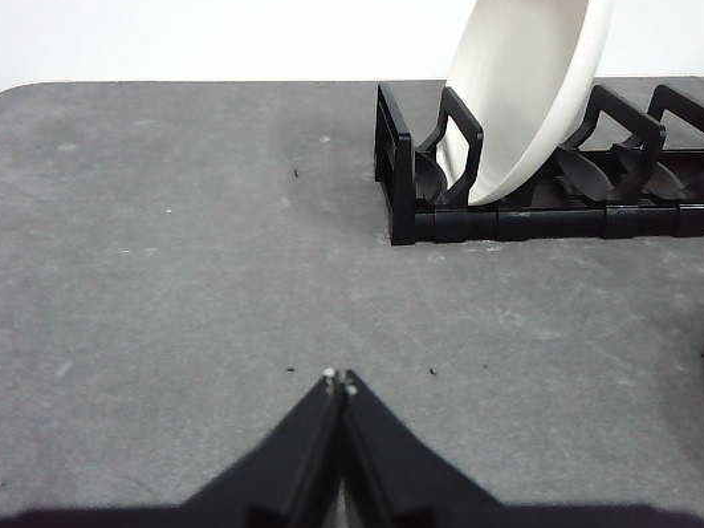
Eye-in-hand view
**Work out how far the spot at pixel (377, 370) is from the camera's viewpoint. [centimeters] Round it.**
31cm

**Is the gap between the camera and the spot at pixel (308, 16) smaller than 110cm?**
Yes

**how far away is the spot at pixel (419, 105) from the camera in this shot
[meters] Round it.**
0.67m

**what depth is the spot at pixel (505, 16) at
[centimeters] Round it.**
46cm

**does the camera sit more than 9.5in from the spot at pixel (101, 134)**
Yes

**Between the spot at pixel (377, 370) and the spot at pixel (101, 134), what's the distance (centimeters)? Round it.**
41cm

